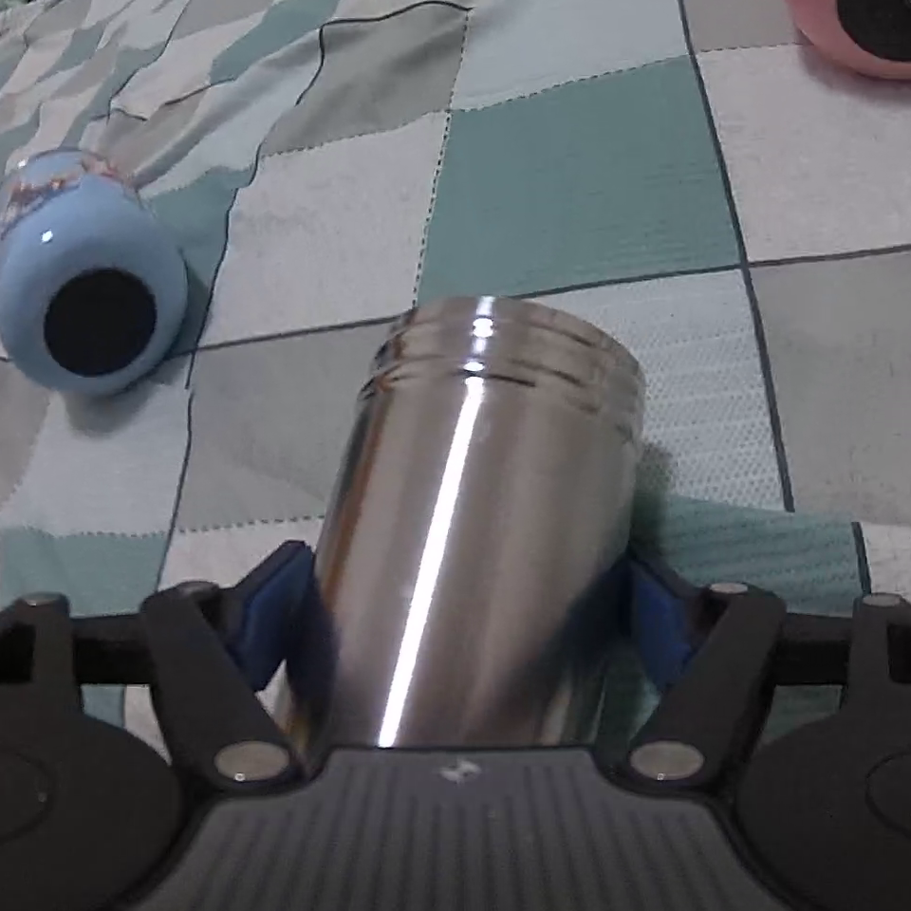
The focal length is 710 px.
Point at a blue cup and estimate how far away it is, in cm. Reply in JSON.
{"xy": [89, 282], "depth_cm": 22.9}
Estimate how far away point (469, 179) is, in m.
0.251
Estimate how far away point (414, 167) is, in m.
0.267
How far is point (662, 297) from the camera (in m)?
0.192
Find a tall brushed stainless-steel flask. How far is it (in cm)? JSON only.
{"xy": [474, 534], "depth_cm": 10.9}
